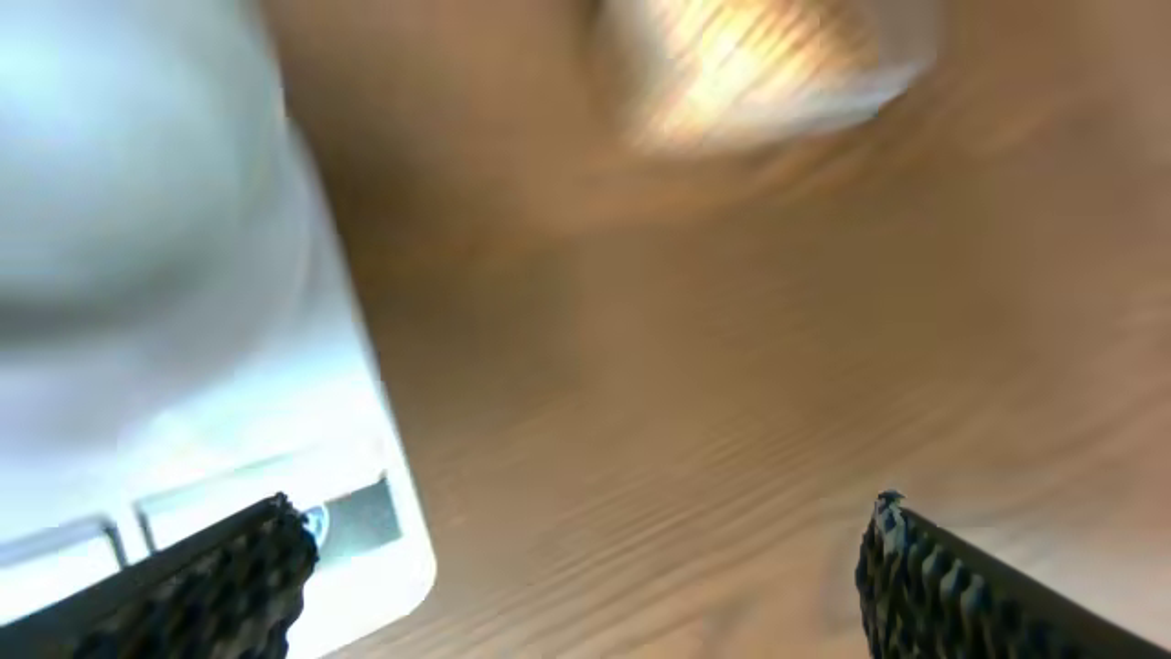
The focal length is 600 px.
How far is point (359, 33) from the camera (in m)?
0.236
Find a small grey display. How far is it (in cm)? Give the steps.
Pixel: (348, 522)
Opposite edges: (344, 494), (365, 551)
Size in the image = √((365 − 344)² + (551 − 494)²) = 61 px
Real size ≈ 1.9 cm
Distance = focal length × real size ÷ size in the image = 600 × 1.9 ÷ 61 = 18.7 cm
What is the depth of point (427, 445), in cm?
21.6
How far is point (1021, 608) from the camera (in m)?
0.066
